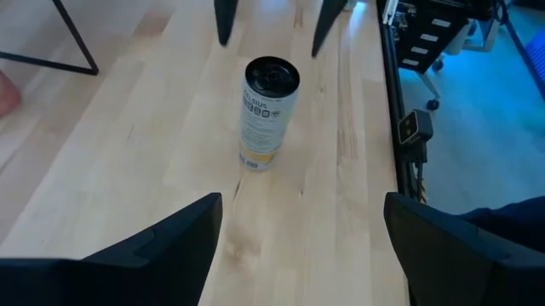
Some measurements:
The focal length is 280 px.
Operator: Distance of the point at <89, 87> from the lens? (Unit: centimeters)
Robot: 41.6 centimeters
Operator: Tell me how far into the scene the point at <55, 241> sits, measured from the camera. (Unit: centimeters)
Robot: 30.8 centimeters
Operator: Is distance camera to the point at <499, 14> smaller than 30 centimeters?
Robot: no
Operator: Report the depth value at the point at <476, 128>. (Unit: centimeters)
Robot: 165.9 centimeters
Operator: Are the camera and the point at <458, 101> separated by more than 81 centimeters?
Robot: yes
